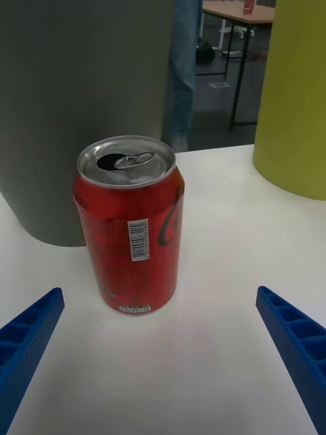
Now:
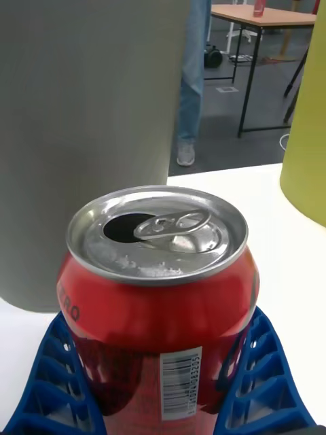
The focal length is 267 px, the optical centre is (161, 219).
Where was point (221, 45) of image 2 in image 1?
[213, 41]
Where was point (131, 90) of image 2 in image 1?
[136, 78]
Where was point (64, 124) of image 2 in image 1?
[96, 98]
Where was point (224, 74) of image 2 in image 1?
[216, 70]
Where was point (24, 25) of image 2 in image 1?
[81, 41]
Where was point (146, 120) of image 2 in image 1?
[145, 98]
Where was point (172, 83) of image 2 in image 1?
[162, 75]
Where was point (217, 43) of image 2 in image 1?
[210, 39]
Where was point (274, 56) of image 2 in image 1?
[265, 52]
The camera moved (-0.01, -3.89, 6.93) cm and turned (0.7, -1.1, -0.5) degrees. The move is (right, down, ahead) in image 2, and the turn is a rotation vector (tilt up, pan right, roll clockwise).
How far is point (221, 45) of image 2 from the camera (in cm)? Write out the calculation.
Match in image 1: (213, 41)
Lens distortion: small
With the camera's turn undone = (213, 41) rotated by (-0.7, 1.1, 0.5) degrees = (219, 45)
Disparity in x = 219 - 221 = -2 px, too small to triangulate
Estimated depth ≈ 355.3 cm
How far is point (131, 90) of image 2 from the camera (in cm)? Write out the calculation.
Match in image 1: (136, 78)
Lens distortion: small
With the camera's turn undone = (136, 78) rotated by (-0.7, 1.1, 0.5) degrees = (143, 82)
Disparity in x = 143 - 131 = 12 px
Pixels from centre = 143 - 161 = -18 px
Depth = (focal length × move right - pixels from centre × move ahead) / disparity = (267 × (-0.01) - (-18) × 6.93) / 12 = (-2.67 - (-124.74)) / 12 = 122.07 / 12 = 10.2 cm
